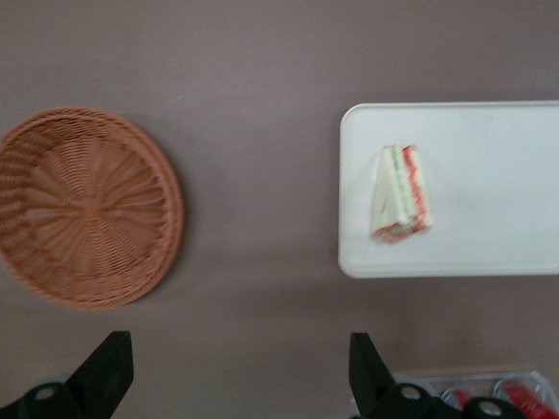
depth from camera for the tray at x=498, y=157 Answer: 22.4 inches or so.
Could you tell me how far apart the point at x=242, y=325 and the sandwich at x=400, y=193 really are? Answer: roughly 12.7 inches
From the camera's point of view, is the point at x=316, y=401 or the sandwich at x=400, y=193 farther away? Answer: The farther one is the point at x=316, y=401.
